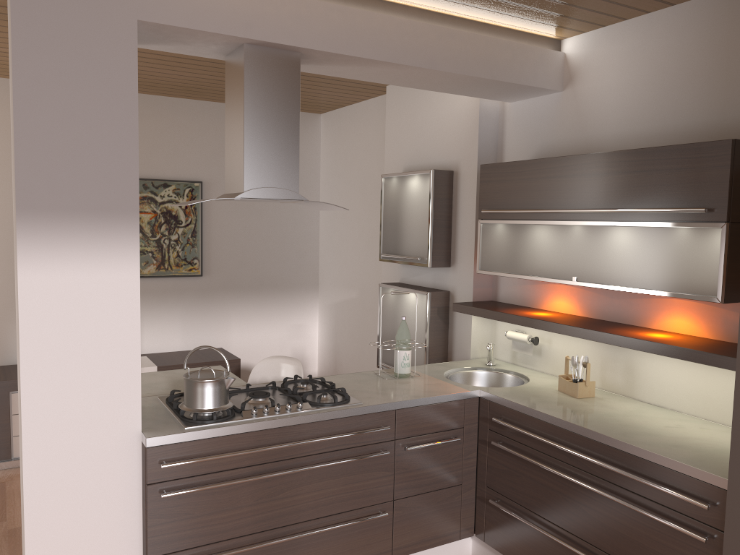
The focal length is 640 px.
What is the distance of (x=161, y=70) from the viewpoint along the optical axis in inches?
168

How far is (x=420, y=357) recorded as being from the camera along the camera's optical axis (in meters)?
4.05

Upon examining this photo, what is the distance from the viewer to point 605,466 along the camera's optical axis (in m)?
2.48

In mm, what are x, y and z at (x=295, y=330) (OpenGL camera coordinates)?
(-688, -493, -5952)

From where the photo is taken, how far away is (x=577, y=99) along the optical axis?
3.31 metres

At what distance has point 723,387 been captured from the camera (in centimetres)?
268

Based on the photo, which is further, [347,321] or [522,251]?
[347,321]

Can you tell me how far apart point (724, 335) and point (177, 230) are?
4.11m

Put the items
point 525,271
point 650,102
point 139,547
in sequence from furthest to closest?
point 525,271 → point 650,102 → point 139,547

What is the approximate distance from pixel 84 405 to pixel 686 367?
2478mm

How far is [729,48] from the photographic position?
262 cm

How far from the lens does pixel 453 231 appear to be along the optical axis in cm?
399

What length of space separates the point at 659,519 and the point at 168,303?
414cm

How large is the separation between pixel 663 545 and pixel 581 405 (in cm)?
74

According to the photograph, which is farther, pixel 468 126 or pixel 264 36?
pixel 468 126

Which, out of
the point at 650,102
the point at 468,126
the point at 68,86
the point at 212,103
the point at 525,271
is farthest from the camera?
the point at 212,103

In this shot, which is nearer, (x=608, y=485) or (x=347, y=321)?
(x=608, y=485)

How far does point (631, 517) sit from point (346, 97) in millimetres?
3740

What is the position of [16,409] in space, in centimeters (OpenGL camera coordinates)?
(-241, -90, -436)

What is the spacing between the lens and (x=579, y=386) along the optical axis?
3.04 meters

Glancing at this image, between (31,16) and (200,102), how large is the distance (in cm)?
326

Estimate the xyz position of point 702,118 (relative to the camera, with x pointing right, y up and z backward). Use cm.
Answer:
(141, 68, -273)

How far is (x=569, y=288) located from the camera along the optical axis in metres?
3.38
